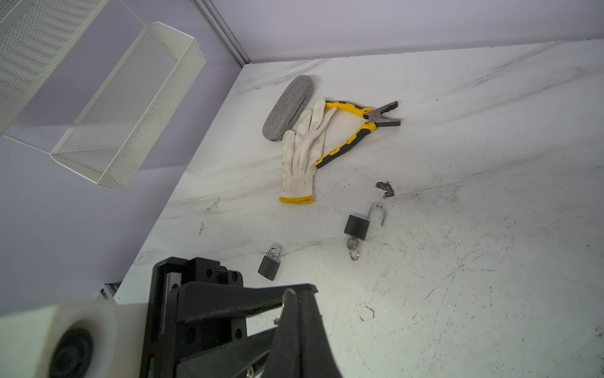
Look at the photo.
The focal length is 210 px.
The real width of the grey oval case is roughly 2.2 inches.
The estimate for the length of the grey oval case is 6.3 inches.
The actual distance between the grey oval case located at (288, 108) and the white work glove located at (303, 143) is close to 3.6 inches.
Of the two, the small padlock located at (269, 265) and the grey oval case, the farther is the grey oval case.
